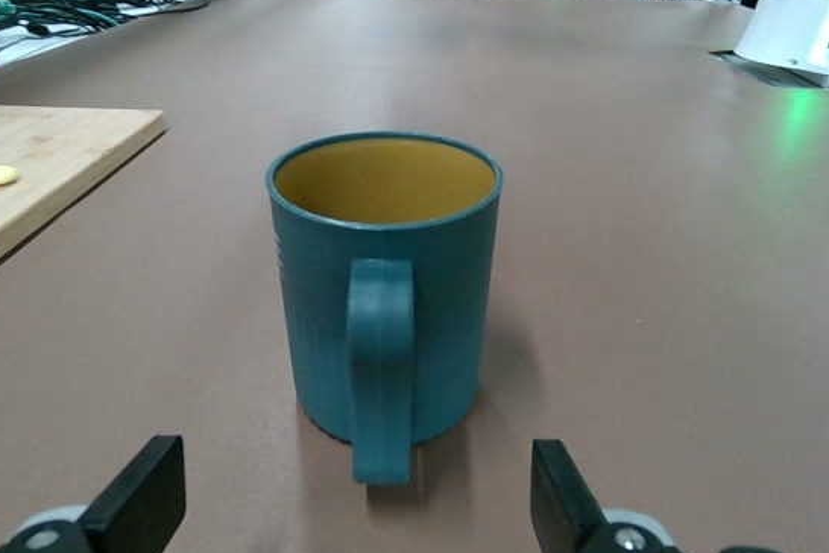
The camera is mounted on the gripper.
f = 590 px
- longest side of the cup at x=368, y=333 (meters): 0.12
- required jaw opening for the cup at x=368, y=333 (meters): 0.07
